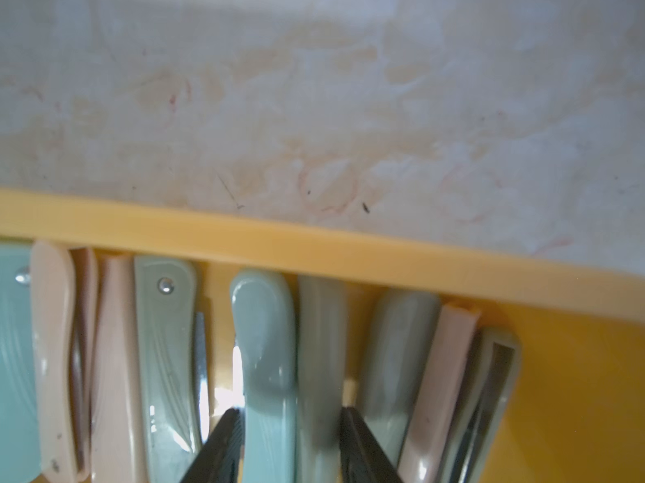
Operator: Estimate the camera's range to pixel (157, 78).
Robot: In this image, the depth of pixel (157, 78) is roughly 0.09 m.
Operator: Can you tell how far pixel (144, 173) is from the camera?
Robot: Pixel (144, 173) appears at a camera distance of 0.09 m.
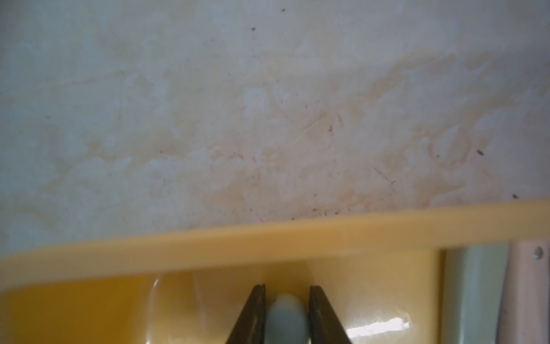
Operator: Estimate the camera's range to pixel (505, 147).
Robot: In this image, the depth of pixel (505, 147) is roughly 0.09 m.
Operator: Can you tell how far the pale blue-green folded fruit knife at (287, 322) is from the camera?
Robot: The pale blue-green folded fruit knife at (287, 322) appears at a camera distance of 0.08 m.
